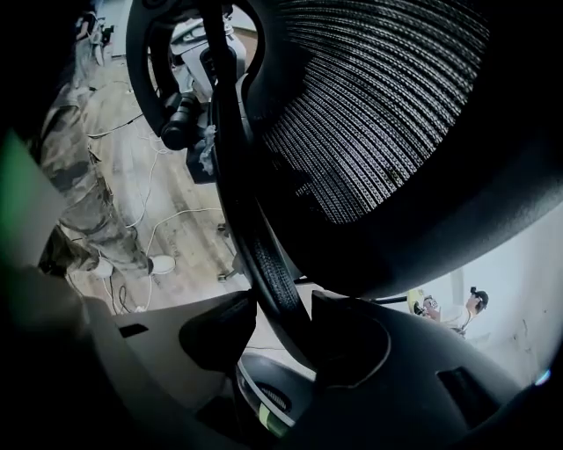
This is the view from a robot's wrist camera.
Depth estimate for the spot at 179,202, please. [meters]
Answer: Roughly 0.855 meters.
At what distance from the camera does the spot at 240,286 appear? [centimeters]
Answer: Looks like 89.8 centimeters.
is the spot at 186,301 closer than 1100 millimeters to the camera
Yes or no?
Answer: Yes
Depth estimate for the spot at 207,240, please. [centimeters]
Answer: It's 88.9 centimeters away.
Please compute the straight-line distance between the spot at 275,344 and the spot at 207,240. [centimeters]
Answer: roughly 96.3 centimeters
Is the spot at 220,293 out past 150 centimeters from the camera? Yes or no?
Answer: No
